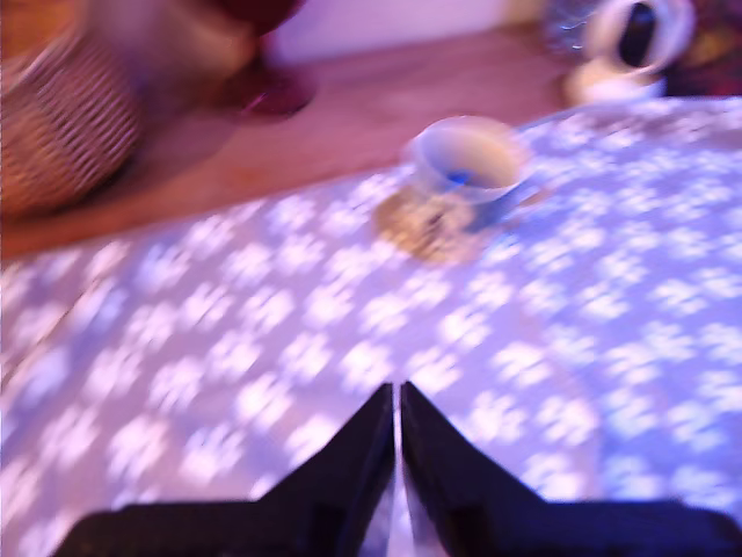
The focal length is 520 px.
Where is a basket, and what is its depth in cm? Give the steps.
Location: (71, 107)
Edge pixels: (70, 202), (72, 29)
Apparent size = √((72 - 70)² + (202 - 29)²) = 173 px
Physical size ≈ 12.8 cm
Depth = focal length × physical size / apparent size = 520 × 12.8 / 173 = 38.5 cm
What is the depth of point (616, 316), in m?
0.38
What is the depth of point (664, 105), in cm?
48.8
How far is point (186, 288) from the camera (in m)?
0.38
